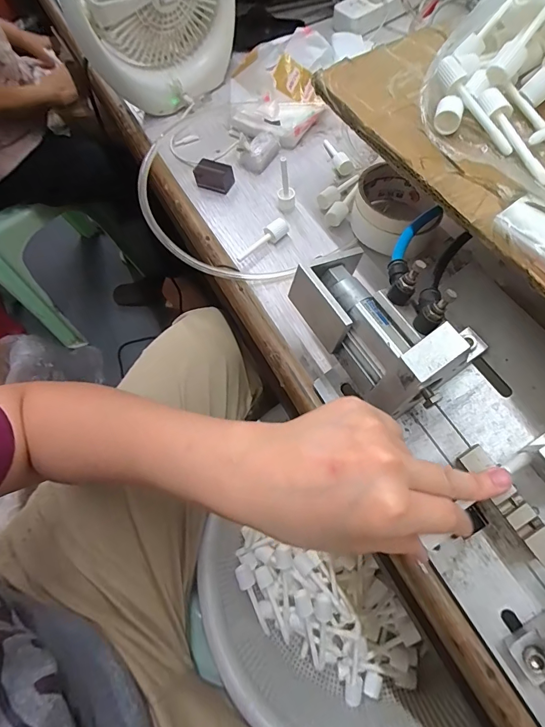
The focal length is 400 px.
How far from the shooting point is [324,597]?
1.593 ft

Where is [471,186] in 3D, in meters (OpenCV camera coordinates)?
(0.132, -0.117, 0.236)

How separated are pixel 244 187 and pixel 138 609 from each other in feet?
1.43

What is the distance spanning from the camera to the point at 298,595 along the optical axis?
49.5 cm

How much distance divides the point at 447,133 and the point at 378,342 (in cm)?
16.0

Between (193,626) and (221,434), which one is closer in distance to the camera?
(221,434)

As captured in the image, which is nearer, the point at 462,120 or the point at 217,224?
the point at 462,120

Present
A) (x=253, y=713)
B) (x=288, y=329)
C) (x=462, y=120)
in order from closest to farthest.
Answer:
(x=462, y=120) → (x=288, y=329) → (x=253, y=713)

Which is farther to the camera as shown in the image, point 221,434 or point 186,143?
point 186,143

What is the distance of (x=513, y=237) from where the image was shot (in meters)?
0.21

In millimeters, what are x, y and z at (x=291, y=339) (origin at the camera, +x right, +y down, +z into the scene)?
(20, -25, 361)

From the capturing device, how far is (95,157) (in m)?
0.80

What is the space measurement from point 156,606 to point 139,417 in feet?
0.80

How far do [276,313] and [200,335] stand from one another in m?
0.10

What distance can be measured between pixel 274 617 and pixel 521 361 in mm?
421

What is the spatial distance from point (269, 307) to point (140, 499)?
0.22m

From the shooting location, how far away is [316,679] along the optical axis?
0.49 metres

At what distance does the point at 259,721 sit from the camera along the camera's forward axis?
39.6 centimetres

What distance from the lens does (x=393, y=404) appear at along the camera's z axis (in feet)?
0.83

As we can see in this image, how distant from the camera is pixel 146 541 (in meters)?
0.42

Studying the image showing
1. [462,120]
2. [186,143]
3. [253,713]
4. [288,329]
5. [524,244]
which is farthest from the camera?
[186,143]

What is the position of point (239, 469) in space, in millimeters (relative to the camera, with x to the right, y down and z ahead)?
(-15, 52, 214)

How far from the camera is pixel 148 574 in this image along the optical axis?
0.42m
